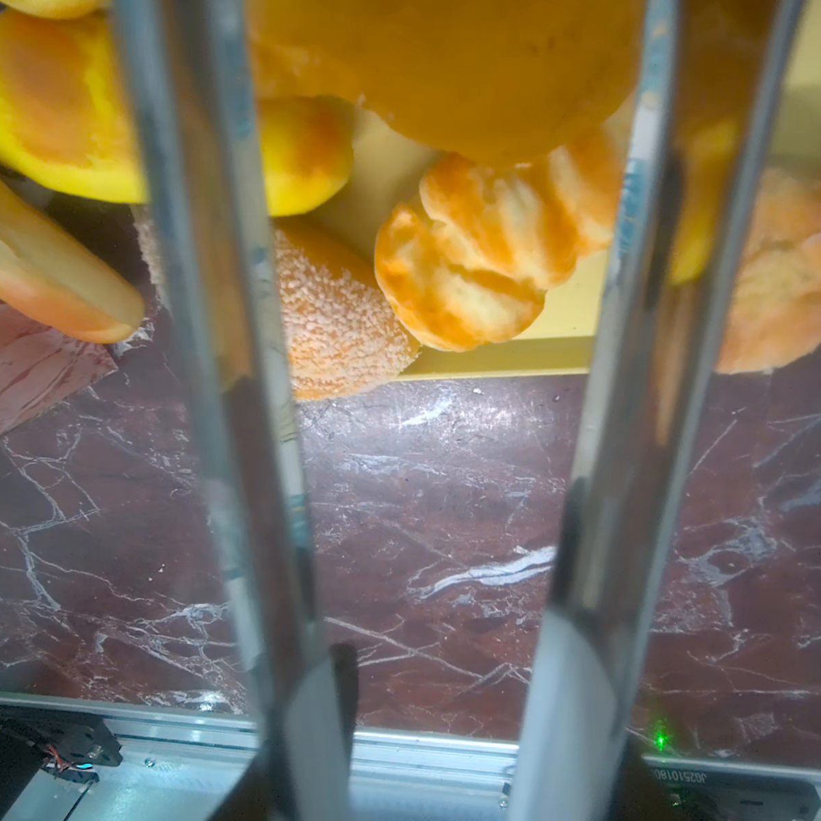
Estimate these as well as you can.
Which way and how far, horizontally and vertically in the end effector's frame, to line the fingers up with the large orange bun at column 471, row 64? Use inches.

right 0.2 in, then up 4.0 in

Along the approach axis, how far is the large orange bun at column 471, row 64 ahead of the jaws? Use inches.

1.7 in

